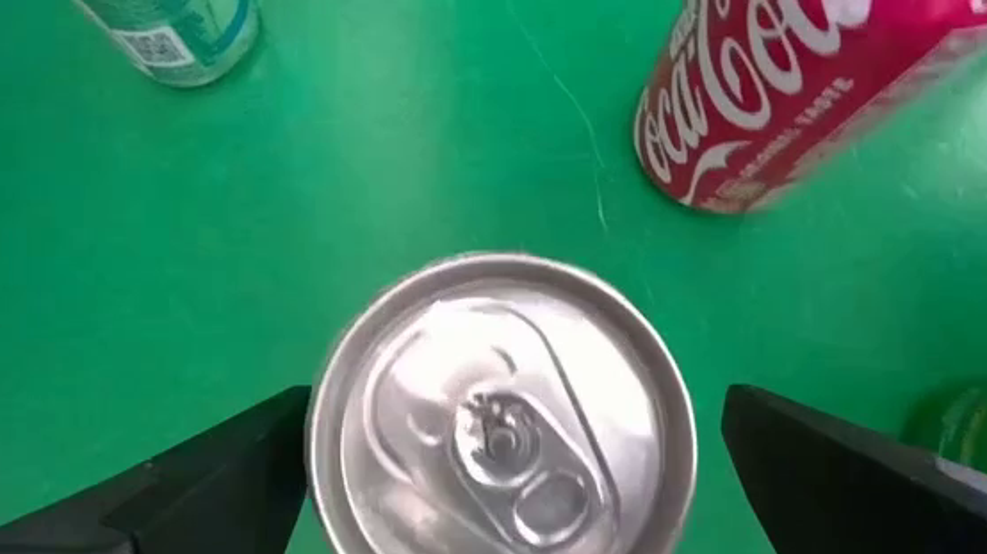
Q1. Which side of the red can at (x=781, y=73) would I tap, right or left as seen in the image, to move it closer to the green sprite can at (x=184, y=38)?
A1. right

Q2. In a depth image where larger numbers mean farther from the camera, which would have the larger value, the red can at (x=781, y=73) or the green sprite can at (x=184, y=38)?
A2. the green sprite can

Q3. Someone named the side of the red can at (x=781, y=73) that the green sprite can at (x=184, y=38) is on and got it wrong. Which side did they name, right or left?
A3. right

